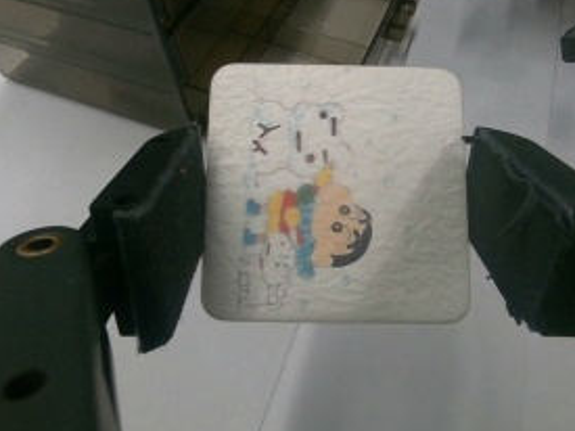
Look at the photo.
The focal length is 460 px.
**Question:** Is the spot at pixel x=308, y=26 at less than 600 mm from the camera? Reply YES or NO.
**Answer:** YES

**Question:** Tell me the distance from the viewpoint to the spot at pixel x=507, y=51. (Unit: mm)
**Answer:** 275

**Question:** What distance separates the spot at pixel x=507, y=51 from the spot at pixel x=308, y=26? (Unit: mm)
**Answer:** 126

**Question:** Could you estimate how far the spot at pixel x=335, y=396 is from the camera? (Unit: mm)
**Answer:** 178

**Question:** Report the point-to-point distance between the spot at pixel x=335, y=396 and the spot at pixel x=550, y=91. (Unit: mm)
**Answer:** 213

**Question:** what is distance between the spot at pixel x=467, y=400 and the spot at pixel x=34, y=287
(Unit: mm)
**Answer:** 164

